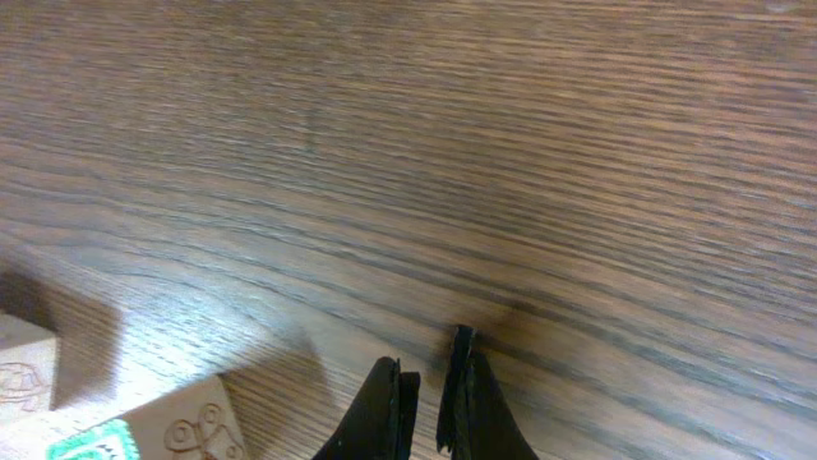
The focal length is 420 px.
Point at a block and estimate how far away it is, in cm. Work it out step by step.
Location: (29, 350)
Edge pixels: (29, 323), (29, 414)
Size in the image = 414 - 323 = 91 px
True size ≈ 3.0 cm
Depth = focal length × true size / size in the image = 420 × 3.0 / 91 = 13.8 cm
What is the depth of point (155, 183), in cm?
12.9
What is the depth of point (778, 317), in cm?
8.1
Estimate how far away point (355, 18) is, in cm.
10.7
